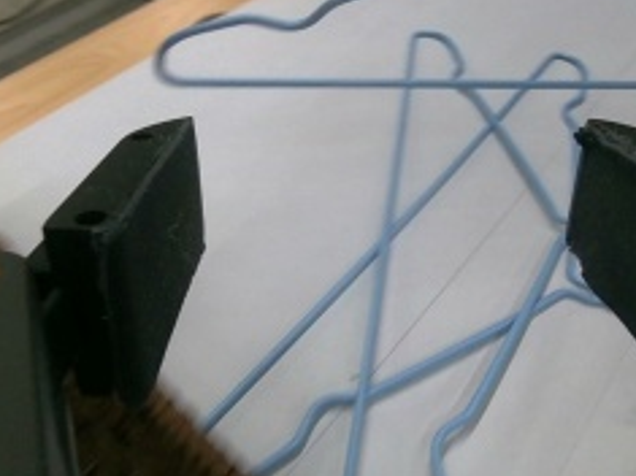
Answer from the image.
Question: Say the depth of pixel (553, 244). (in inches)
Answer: I'd say 12.9 inches.

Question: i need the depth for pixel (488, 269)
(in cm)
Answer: About 32.1 centimetres.

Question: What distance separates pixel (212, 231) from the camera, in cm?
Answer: That's 34.7 centimetres.

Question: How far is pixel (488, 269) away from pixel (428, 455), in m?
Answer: About 0.109 metres, straight-line.

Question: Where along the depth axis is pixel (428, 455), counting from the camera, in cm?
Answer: I'd estimate 26.1 centimetres.

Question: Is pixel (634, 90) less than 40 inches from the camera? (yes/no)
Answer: Yes

